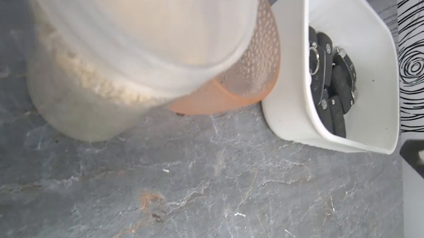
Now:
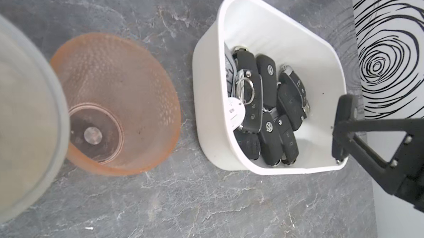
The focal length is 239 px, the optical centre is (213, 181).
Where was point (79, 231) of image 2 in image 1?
[158, 171]
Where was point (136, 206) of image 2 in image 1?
[205, 158]
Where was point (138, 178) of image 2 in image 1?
[209, 131]
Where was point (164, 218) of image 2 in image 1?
[227, 175]
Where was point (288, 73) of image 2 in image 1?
[343, 56]
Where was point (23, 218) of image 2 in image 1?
[113, 148]
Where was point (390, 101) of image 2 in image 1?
out of view
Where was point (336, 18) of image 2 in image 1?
[382, 13]
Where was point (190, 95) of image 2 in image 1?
hidden
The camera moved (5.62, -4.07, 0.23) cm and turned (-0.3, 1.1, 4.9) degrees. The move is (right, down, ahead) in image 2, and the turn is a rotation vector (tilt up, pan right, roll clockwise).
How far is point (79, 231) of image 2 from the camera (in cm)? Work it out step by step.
In image 1: (158, 171)
Lens distortion: small
Without the rotation = (158, 171) rotated by (0.3, -1.1, -4.9) degrees = (152, 175)
Shift in x = 152 - 79 = 73 px
Pixels from centre = 152 - 213 = -61 px
Depth = (focal length * move right - pixels from centre * move ahead) / shift = (239 * 5.62 - (-61) * 0.23) / 73 = (1343.18 - (-14.03)) / 73 = 1357.21 / 73 = 18.6 cm
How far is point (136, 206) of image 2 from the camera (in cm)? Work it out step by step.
In image 1: (205, 158)
Lens distortion: small
Without the rotation = (205, 158) rotated by (0.3, -1.1, -4.9) degrees = (198, 158)
Shift in x = 198 - 136 = 62 px
Pixels from centre = 198 - 213 = -15 px
Depth = (focal length * move right - pixels from centre * move ahead) / shift = (239 * 5.62 - (-15) * 0.23) / 62 = (1343.18 - (-3.45)) / 62 = 1346.63 / 62 = 21.7 cm
